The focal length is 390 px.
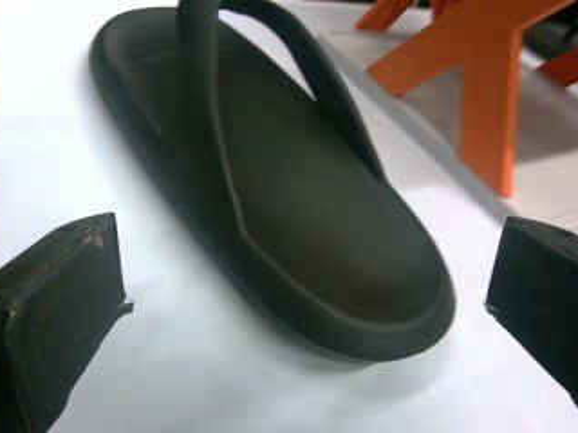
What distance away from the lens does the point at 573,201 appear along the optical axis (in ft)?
0.851

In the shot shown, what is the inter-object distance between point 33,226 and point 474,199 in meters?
0.239

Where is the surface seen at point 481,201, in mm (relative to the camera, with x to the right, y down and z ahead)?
(117, -9, 245)

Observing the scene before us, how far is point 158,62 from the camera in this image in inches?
9.09

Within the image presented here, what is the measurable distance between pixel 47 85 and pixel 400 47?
0.231 meters

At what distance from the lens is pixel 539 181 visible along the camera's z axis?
267mm

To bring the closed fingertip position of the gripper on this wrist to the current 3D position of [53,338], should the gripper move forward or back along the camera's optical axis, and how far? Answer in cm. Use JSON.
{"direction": "back", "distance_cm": 4.9}

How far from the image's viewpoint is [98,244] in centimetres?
7.9

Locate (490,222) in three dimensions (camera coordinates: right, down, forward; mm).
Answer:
(118, 4, 235)

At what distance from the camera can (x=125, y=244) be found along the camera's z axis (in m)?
0.165

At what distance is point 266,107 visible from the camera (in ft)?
0.716

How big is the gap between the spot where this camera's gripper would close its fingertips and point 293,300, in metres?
0.029

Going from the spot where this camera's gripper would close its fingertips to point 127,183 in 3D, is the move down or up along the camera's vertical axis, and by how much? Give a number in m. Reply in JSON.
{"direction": "up", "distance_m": 0.024}

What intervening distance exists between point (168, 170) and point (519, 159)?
0.799 feet

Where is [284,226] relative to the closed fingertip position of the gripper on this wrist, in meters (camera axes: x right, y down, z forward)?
(-0.006, -0.004, 0.043)

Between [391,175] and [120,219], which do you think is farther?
[391,175]

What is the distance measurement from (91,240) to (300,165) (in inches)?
4.86

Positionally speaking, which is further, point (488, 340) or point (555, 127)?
point (555, 127)

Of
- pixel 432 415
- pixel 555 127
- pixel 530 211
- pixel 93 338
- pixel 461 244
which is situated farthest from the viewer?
pixel 555 127

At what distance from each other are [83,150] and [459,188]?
0.221 m

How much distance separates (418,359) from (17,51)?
0.294 meters

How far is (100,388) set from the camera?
0.123m

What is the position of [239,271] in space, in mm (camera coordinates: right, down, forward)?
(-18, 20, 143)

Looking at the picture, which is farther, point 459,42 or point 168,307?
point 459,42

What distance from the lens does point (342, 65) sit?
0.332 m

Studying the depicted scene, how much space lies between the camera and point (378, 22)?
1.271 feet

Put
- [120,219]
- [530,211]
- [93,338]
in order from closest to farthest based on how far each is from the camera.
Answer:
[93,338]
[120,219]
[530,211]
